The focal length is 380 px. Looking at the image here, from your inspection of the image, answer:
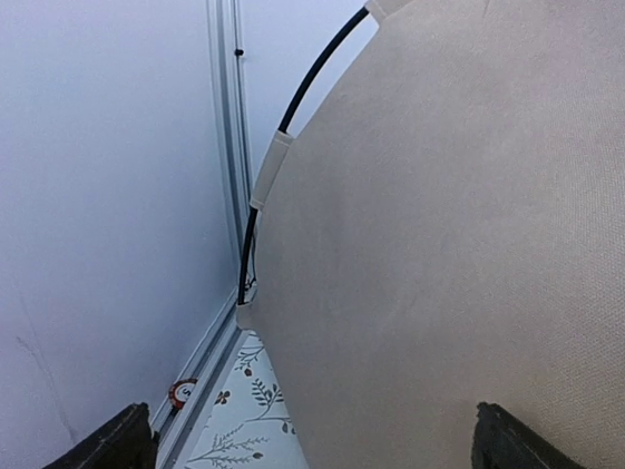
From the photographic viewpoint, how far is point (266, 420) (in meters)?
0.271

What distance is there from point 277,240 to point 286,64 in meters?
0.239

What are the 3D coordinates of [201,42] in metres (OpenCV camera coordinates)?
(-0.123, -0.213, 0.373)

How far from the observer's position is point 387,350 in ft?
0.566

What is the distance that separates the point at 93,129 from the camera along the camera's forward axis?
0.238m

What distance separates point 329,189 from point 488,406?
172mm

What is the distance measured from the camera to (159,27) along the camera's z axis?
0.973ft

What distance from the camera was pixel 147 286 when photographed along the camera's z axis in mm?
320

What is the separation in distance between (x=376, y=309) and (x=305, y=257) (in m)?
0.087

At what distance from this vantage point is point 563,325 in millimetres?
90

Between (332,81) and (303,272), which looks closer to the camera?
(303,272)

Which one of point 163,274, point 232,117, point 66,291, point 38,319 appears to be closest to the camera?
point 38,319

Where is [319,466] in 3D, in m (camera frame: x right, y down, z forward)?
(0.004, 0.151, 0.216)

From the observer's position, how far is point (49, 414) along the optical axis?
0.195 m

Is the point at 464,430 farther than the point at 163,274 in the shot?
No

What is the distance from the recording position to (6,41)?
14.7 cm

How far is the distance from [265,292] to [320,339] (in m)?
0.104

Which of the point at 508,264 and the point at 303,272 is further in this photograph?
the point at 303,272

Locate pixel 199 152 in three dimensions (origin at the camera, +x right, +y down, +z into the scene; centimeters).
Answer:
(-12.4, -9.1, 40.1)

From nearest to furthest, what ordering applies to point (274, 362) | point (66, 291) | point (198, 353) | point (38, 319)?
1. point (38, 319)
2. point (66, 291)
3. point (274, 362)
4. point (198, 353)

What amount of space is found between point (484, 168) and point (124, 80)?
271 millimetres

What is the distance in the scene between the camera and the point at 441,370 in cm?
13.7

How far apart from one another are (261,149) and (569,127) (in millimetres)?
408
